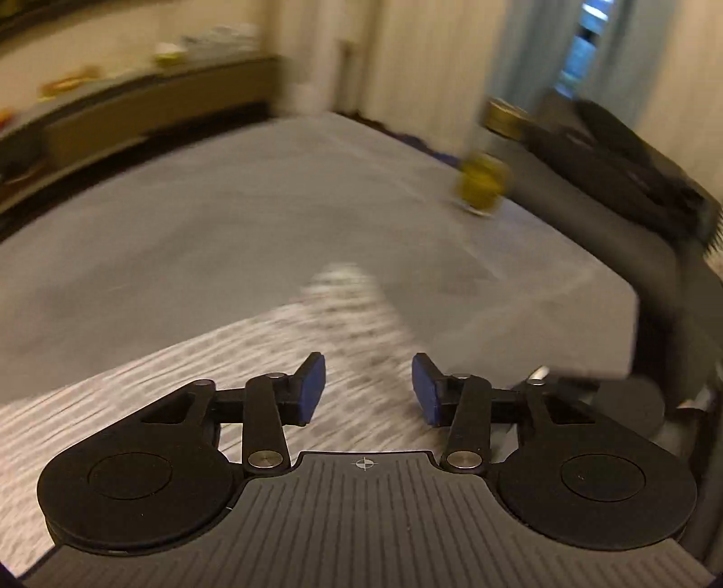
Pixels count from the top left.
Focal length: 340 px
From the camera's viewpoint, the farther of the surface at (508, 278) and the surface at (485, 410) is the surface at (508, 278).
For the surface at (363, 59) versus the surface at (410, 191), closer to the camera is the surface at (410, 191).
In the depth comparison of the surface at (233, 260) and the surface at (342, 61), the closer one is the surface at (233, 260).
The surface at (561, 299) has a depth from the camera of three hundred twenty-seven millimetres.
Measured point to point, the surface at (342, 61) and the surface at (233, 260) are one thousand six hundred ninety-four millimetres apart.
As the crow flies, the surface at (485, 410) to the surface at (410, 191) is three hundred seventy-eight millimetres.
